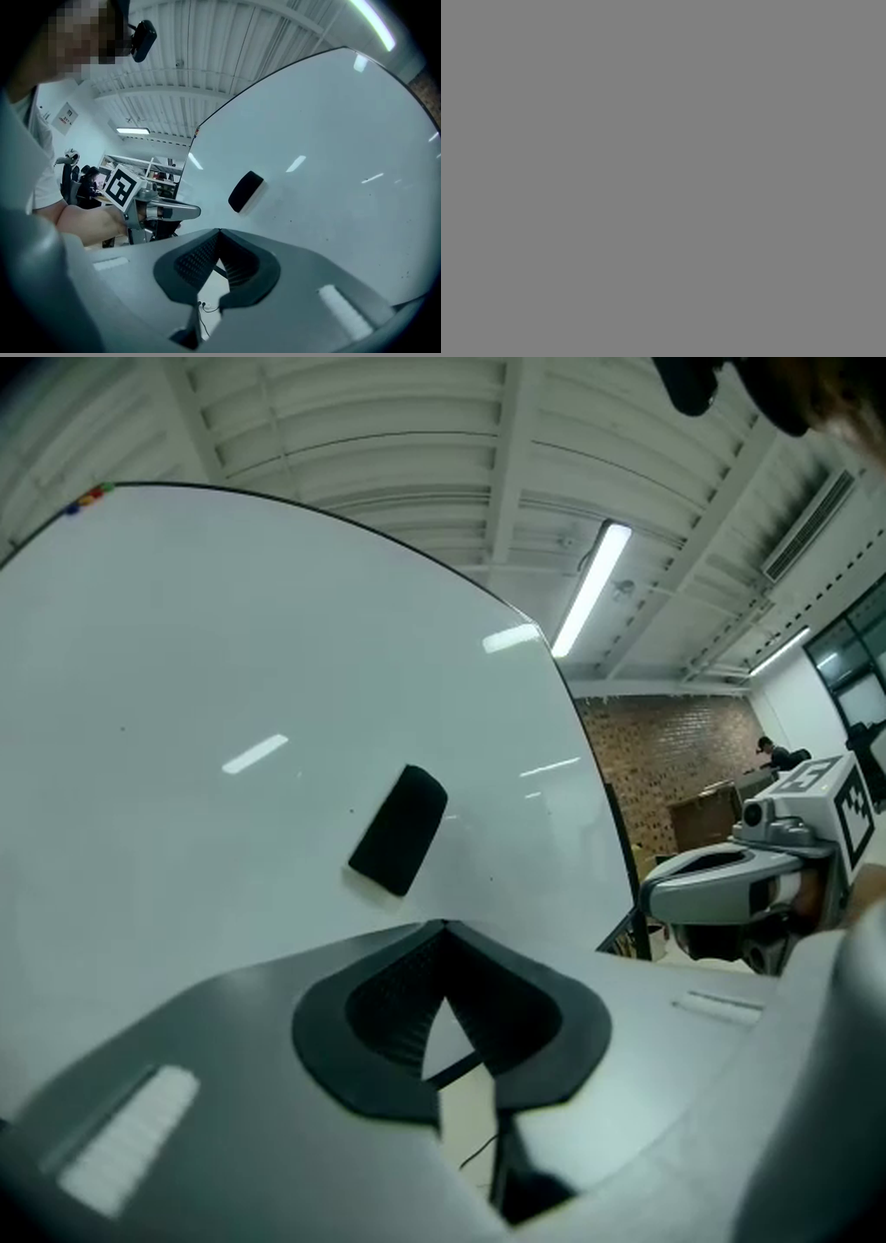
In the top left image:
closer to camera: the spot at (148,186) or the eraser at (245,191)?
spot at (148,186)
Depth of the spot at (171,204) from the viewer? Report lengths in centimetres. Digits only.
18.2
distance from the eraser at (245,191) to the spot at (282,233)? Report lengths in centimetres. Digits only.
13.4
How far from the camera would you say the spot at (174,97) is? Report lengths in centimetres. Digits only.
174.3
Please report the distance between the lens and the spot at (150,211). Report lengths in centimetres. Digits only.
16.3
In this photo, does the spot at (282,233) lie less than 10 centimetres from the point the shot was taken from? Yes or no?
No.
